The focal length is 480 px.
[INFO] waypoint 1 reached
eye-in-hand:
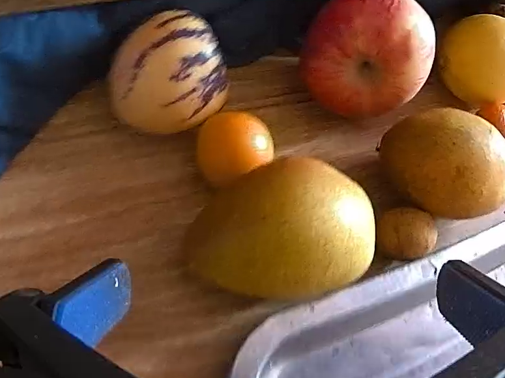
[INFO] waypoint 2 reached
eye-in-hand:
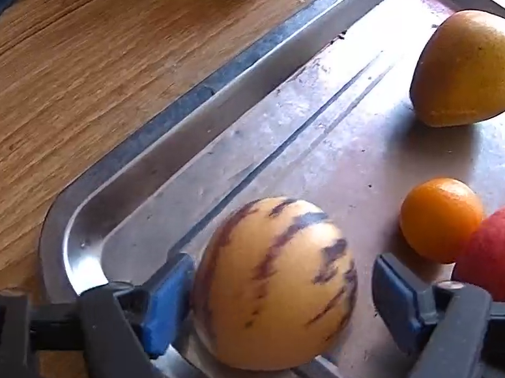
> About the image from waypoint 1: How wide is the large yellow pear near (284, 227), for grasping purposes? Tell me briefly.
Somewhere near 73 millimetres.
